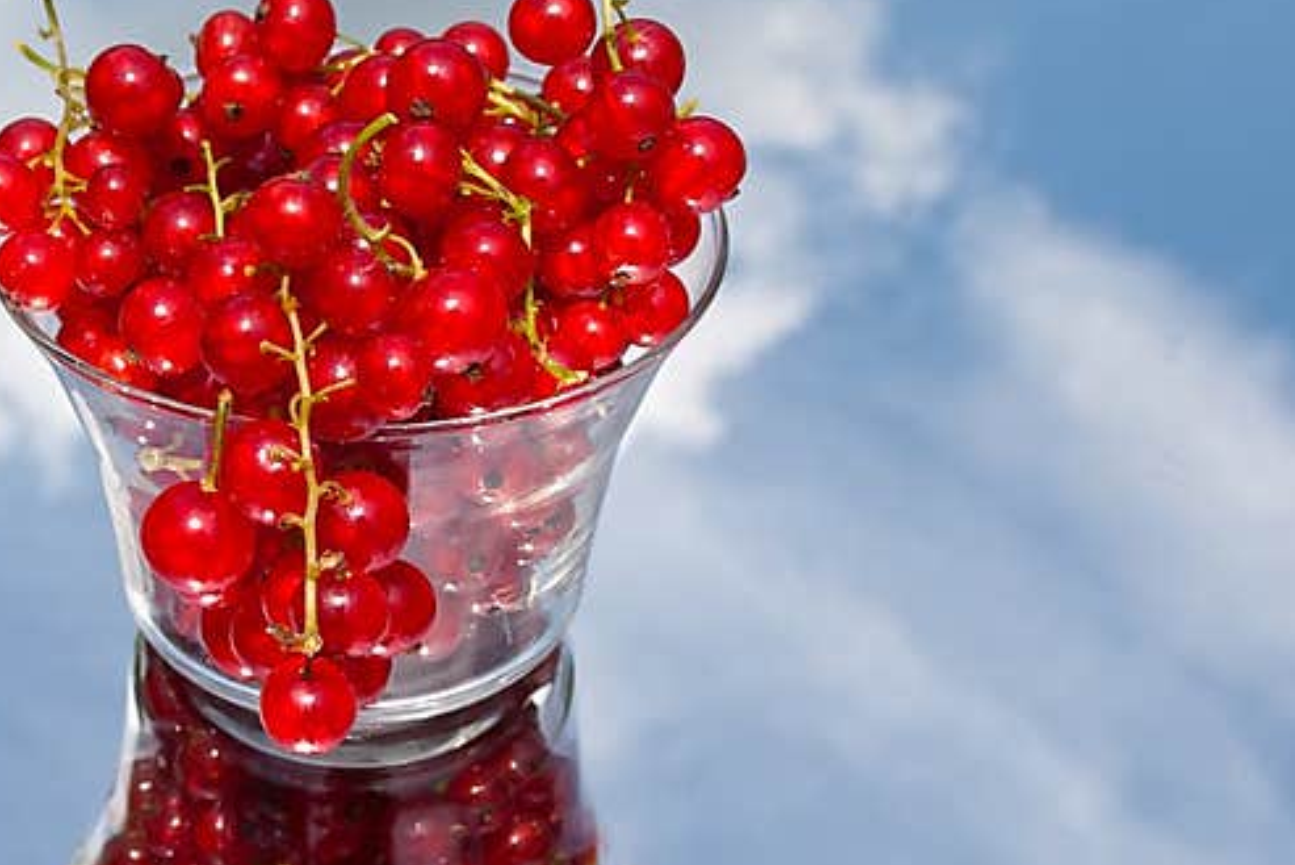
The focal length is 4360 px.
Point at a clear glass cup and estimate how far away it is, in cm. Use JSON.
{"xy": [458, 521], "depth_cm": 43.6}
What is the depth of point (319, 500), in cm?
40.9
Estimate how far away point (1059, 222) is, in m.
0.516
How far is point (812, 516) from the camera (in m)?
0.487
